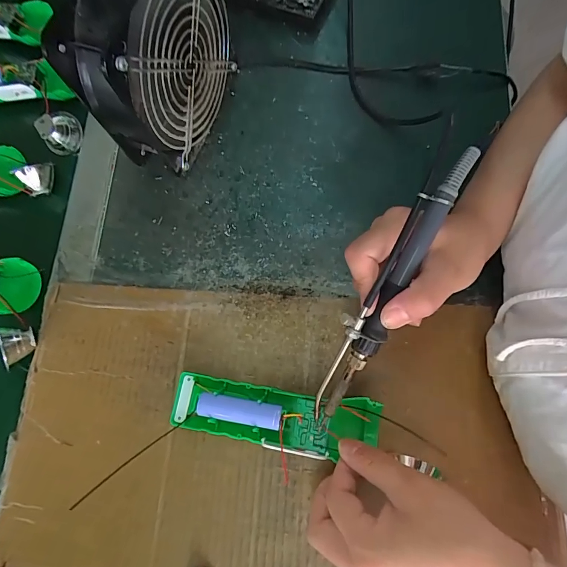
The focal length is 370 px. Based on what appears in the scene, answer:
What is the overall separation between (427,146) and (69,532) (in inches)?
17.65

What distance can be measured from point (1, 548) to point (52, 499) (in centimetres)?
4.8

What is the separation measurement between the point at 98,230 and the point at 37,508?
23.5cm

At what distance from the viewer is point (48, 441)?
0.992 feet

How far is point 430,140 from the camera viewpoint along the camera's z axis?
35.1cm

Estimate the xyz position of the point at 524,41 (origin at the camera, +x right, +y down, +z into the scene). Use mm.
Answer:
(683, -685, 1050)

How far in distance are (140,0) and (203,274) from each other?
0.657 feet

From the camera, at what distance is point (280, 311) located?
323 mm

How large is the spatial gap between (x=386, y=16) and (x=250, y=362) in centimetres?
42.6

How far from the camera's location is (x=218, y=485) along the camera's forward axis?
0.964 ft

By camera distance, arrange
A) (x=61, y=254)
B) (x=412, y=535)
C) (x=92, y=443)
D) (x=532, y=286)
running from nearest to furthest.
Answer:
1. (x=412, y=535)
2. (x=532, y=286)
3. (x=92, y=443)
4. (x=61, y=254)

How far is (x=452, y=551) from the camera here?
195 mm

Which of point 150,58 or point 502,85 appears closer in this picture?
point 150,58

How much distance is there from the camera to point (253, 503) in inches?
11.40

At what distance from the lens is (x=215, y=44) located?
0.311m

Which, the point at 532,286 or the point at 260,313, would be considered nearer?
the point at 532,286

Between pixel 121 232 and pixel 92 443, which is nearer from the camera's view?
pixel 92 443

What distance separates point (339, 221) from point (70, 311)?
25.5 centimetres

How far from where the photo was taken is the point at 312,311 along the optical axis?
12.64 inches

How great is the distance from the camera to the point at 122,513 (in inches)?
11.48

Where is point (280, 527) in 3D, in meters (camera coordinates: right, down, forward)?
(-0.002, 0.185, 0.281)

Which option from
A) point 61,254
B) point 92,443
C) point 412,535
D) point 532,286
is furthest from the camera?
point 61,254

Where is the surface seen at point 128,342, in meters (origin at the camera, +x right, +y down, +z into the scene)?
(-0.134, 0.051, 0.321)
